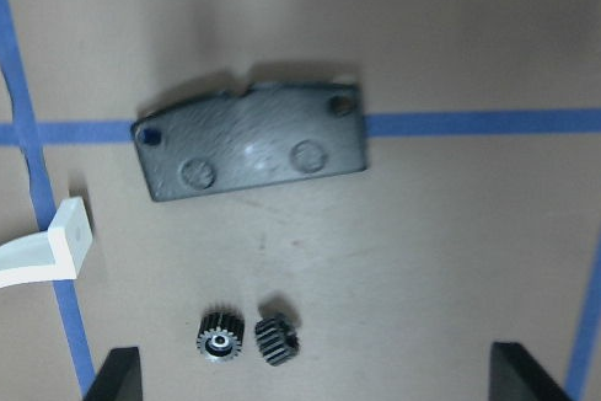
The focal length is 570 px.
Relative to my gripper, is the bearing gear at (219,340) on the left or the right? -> left
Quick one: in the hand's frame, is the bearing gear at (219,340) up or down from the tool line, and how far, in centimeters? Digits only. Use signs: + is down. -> 4.3
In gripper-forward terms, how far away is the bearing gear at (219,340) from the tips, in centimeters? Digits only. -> 10.5
